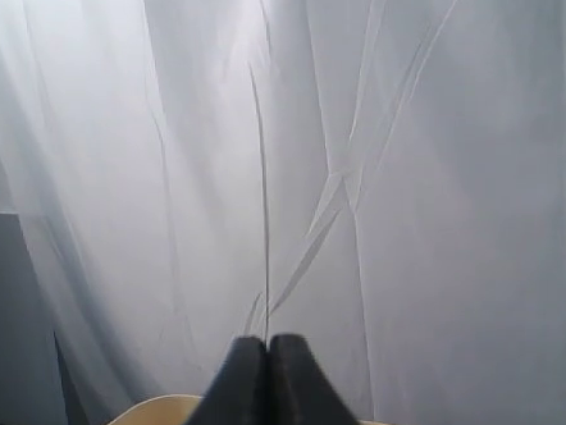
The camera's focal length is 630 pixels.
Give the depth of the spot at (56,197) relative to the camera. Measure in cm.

105 cm

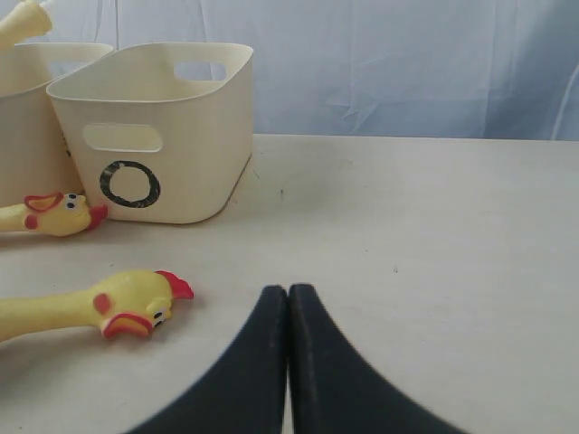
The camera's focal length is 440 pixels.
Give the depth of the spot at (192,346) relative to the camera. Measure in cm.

35 cm

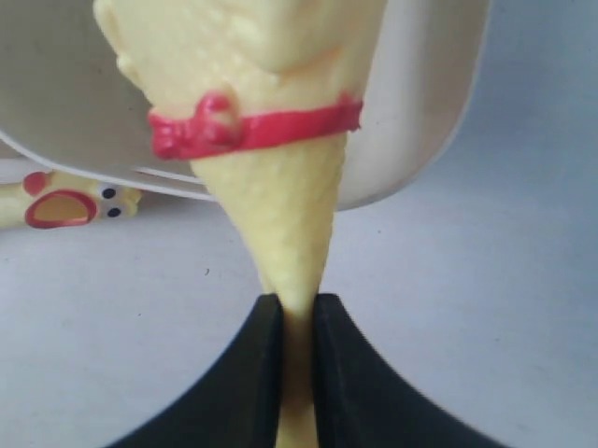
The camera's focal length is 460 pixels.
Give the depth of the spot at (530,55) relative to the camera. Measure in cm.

31 cm

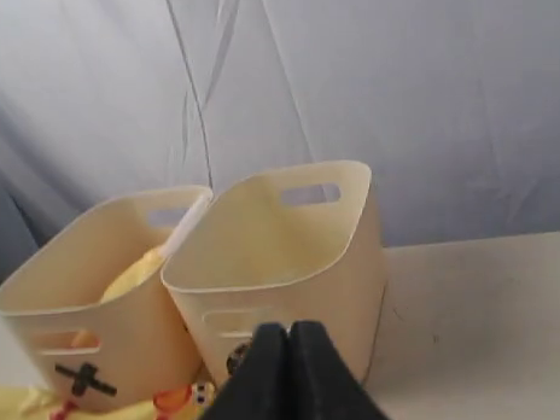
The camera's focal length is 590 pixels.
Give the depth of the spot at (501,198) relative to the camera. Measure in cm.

81 cm

